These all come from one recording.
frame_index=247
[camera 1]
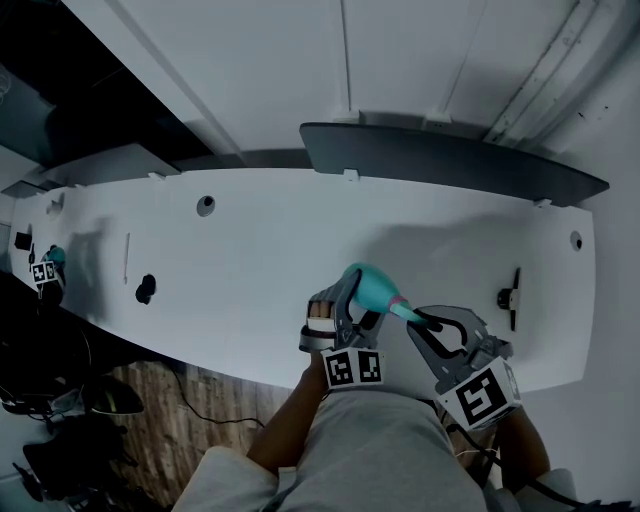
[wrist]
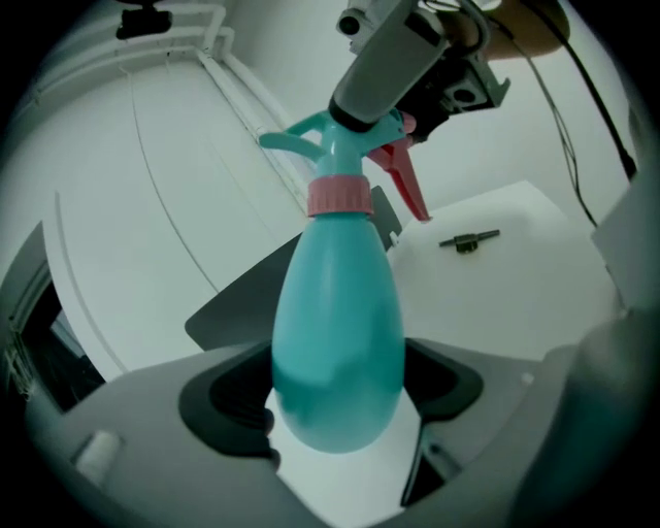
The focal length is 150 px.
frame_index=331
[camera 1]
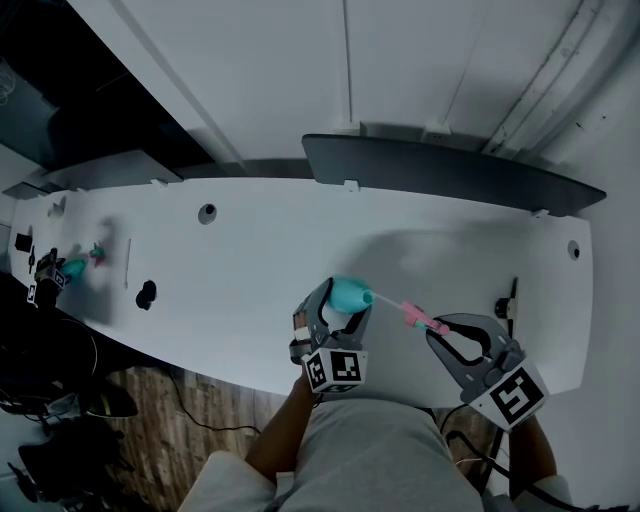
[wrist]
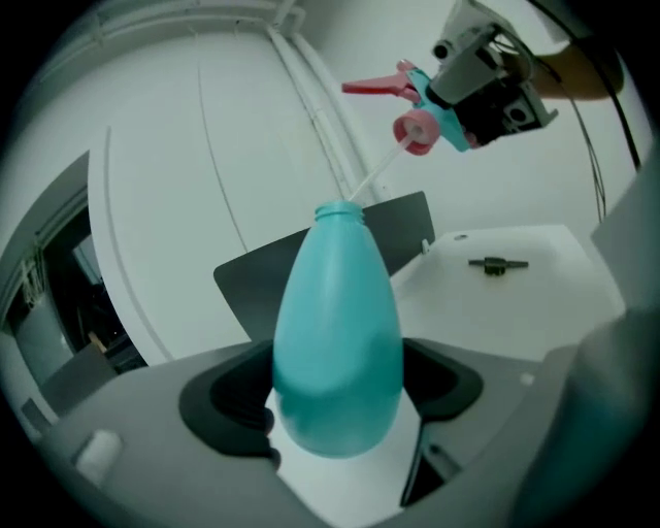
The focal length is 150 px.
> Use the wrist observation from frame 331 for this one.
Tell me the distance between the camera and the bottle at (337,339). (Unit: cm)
6.6 cm.
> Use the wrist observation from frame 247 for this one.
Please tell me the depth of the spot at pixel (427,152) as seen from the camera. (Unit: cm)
55.6 cm.
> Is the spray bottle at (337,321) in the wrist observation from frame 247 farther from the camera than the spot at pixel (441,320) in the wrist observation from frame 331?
No.
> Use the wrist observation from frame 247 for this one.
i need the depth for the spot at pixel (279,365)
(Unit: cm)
7.4 cm.
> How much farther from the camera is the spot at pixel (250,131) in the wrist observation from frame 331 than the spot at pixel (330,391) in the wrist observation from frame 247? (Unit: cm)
43.9 cm.
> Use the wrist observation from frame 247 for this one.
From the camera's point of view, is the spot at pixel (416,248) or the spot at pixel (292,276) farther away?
The spot at pixel (416,248).
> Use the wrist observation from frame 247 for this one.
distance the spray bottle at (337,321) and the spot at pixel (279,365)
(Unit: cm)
4.4 cm.
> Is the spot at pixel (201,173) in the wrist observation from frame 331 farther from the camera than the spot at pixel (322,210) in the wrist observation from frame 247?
Yes.
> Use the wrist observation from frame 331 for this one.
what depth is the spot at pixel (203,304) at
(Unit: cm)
43.9 cm.
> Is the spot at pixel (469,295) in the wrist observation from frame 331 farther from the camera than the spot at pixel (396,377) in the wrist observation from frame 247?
Yes.
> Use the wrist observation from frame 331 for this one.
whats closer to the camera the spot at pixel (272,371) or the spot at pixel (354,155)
The spot at pixel (272,371).
